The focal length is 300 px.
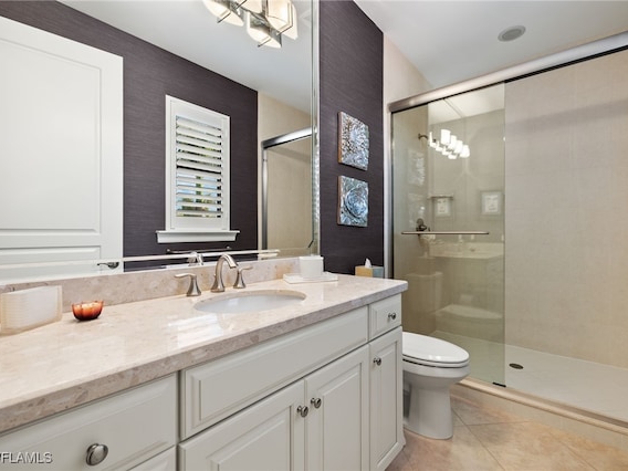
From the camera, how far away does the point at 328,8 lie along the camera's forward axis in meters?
1.80

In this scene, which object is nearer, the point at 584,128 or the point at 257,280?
the point at 257,280

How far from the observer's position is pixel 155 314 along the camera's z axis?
873 millimetres

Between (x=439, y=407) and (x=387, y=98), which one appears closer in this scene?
(x=439, y=407)

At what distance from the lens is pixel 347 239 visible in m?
1.93

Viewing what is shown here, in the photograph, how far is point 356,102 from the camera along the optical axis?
6.61 ft

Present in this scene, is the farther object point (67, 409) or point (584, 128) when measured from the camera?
point (584, 128)

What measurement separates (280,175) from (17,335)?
1094 millimetres

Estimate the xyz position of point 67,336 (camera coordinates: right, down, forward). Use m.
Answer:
(-0.54, 0.22, 0.69)

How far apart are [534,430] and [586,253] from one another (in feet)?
5.00

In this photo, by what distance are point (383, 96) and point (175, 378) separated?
236cm

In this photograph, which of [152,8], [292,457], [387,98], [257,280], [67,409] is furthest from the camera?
[387,98]

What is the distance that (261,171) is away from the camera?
4.70 feet

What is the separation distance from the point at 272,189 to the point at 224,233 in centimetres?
34

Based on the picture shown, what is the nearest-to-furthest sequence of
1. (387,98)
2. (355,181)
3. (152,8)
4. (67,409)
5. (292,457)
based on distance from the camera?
(67,409), (292,457), (152,8), (355,181), (387,98)

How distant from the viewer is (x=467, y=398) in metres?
1.92

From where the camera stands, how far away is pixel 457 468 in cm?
137

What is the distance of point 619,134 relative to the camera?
2167 millimetres

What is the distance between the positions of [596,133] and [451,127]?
3.68 feet

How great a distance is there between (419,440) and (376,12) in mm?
2712

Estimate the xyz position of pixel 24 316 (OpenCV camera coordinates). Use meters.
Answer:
(-0.67, 0.19, 0.74)

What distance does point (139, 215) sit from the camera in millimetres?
1031

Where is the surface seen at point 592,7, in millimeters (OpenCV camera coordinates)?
(1885, -1545, 1923)
